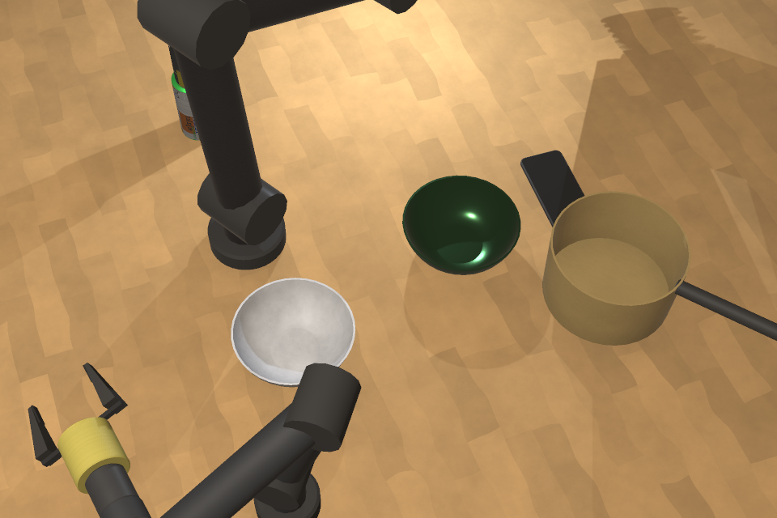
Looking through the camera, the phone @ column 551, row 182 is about 1.78 meters away.
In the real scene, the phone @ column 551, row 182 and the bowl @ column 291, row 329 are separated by 0.49 meters, point to point.
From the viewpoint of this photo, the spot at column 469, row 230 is 1.73 meters away.
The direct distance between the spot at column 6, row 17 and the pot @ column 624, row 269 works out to 1.18 meters.
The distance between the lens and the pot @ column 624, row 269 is 1.69 meters.
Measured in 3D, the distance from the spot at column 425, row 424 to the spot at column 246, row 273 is 0.37 meters.
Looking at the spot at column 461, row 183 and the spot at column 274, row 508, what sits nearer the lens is the spot at column 274, row 508.
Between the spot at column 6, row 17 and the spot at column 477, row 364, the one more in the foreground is the spot at column 477, row 364.
